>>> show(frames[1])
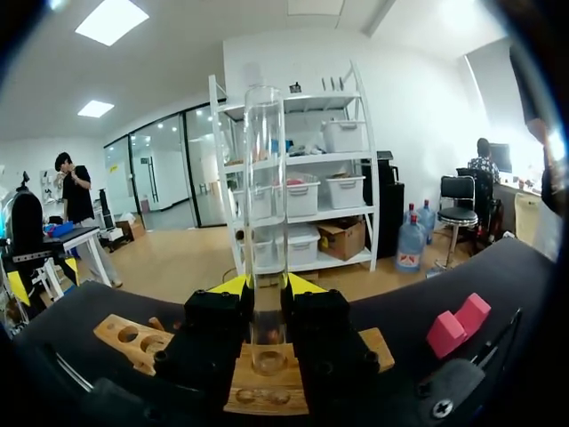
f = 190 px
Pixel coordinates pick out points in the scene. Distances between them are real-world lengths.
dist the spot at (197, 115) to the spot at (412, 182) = 3.55 metres
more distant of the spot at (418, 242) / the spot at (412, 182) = The spot at (412, 182)
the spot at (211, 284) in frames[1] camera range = 1.59 metres
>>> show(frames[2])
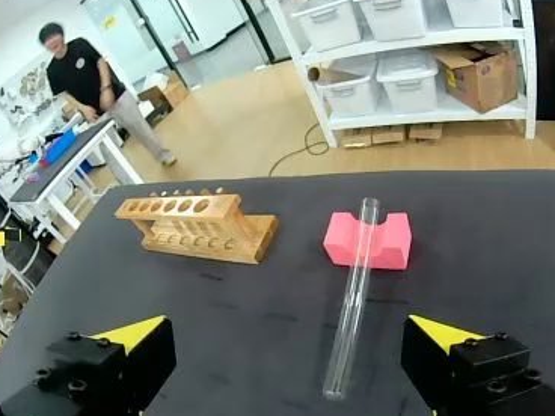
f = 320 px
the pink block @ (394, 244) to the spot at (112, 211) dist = 0.63 metres
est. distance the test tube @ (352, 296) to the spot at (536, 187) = 0.25 metres
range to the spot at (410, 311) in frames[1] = 0.17 metres
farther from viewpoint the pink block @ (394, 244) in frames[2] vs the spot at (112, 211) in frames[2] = The spot at (112, 211) in frames[2]
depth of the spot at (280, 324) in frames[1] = 0.09 metres
